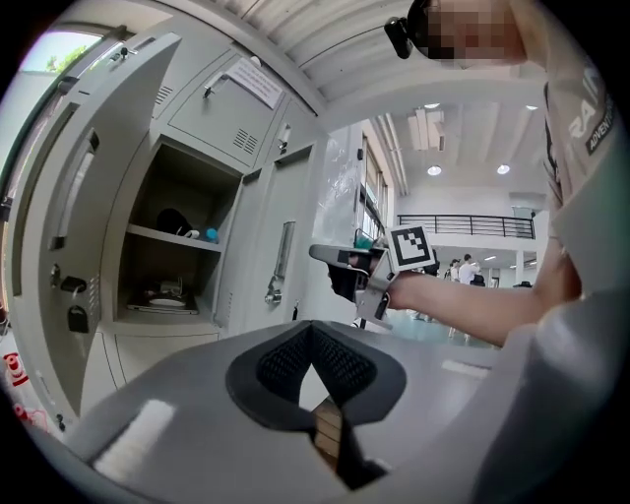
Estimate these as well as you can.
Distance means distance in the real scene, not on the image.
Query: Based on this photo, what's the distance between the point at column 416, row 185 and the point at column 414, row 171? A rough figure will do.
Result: 0.6 meters
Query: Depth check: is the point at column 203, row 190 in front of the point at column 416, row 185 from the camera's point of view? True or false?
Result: true
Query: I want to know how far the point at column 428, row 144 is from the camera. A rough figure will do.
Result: 3.4 meters
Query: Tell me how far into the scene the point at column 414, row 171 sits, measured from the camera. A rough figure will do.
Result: 4.8 meters
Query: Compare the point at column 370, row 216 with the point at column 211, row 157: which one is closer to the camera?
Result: the point at column 211, row 157
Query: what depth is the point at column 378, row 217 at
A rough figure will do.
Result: 4.0 meters
